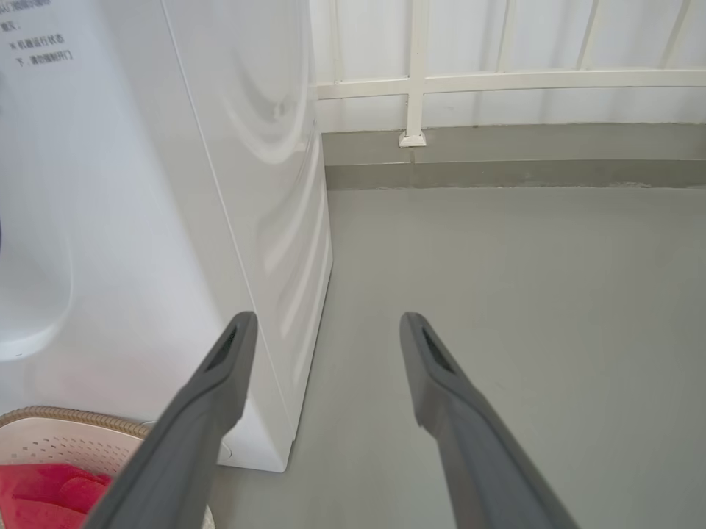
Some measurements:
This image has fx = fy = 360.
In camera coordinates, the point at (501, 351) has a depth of 61.1 cm.
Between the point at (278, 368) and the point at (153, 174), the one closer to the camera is the point at (153, 174).
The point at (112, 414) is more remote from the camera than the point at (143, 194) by 17.6 cm.
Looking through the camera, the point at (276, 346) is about 38.1 cm away.
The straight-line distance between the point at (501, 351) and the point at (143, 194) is 58.3 cm.
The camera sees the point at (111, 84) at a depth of 15.8 cm.
